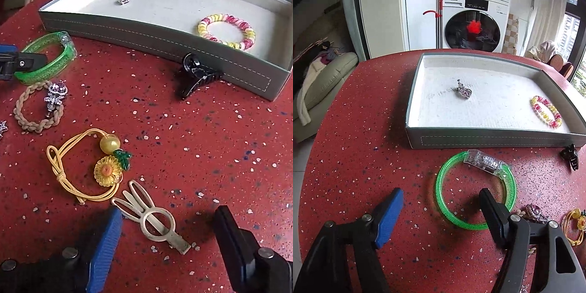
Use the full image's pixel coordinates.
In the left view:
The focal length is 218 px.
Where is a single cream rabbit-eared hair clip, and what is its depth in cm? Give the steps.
Position in the image: (153, 219)
Opposite edges: (142, 233), (164, 209)
Span in the image = sqrt((164 - 142)**2 + (233 - 209)**2) = 33 px
True span ~ 1.9 cm
Depth = focal length * true span / span in the image = 218 * 1.9 / 33 = 12.6 cm
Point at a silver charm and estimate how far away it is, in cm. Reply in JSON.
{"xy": [55, 94], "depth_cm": 15.8}
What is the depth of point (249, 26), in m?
0.216
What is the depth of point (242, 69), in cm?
15.3
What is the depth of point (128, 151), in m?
0.145
